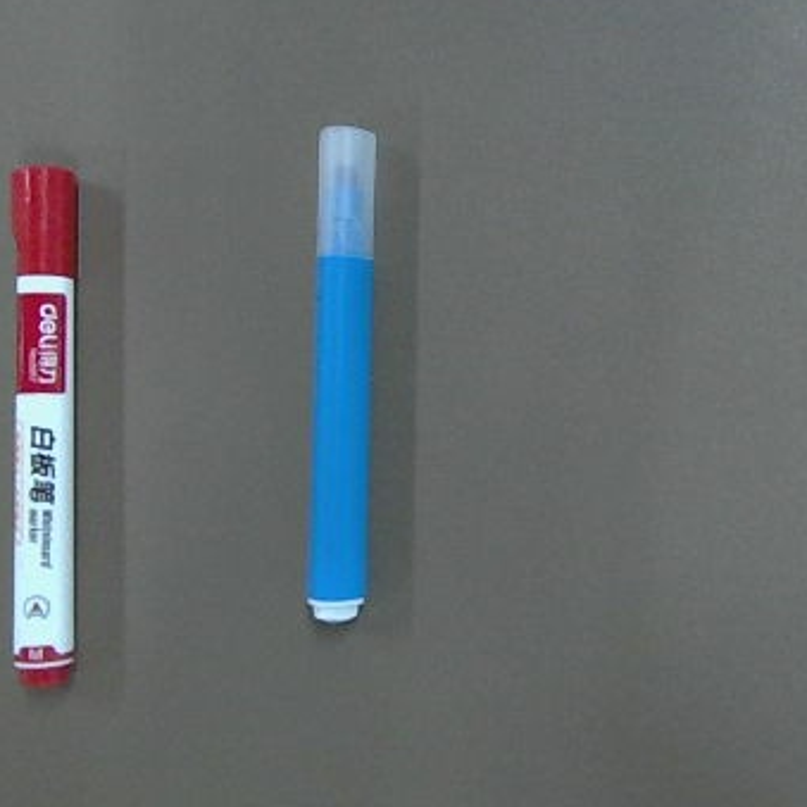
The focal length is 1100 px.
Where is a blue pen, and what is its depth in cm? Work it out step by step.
Location: (348, 151)
Edges: (335, 622), (349, 127)
Size in the image = sqrt((349 - 335)**2 + (622 - 127)**2) = 495 px
Real size ~ 13.4 cm
Distance = focal length * real size / size in the image = 1100 * 13.4 / 495 = 29.8 cm
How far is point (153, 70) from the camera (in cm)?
31.8
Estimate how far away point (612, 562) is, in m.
0.296
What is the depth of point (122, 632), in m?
0.312
